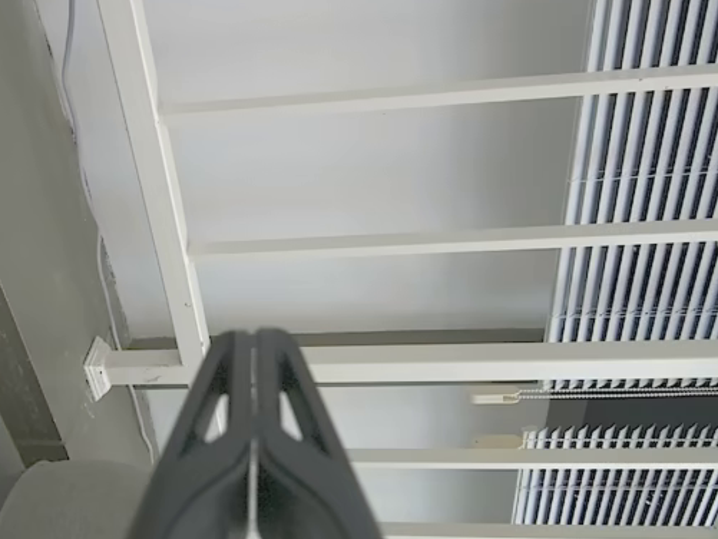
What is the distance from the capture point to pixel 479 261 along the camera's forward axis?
116.1 centimetres

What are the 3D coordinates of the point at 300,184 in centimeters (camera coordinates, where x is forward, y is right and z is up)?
(111.5, -9.5, 13.4)

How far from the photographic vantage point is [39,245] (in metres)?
0.849

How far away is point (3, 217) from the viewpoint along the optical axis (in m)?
0.758

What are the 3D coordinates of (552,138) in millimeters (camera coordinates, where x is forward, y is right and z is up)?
(1086, 270, 187)

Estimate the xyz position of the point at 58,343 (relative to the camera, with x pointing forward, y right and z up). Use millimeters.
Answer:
(886, -403, -98)

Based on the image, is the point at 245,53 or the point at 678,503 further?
the point at 678,503

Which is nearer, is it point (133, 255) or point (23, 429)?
point (23, 429)

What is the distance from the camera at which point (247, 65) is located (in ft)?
3.329

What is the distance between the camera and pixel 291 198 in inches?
44.49

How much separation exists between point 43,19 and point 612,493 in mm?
1146

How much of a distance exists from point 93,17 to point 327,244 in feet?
1.441

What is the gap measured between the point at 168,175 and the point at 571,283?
556 millimetres

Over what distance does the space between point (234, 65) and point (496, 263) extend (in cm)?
50.6

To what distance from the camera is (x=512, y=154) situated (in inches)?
43.29

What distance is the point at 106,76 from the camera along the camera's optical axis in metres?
0.954

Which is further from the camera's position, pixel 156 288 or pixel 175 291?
pixel 156 288

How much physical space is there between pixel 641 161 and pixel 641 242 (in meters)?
0.098

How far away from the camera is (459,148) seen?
3.588 feet

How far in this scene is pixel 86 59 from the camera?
3.082ft

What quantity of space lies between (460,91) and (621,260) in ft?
1.173
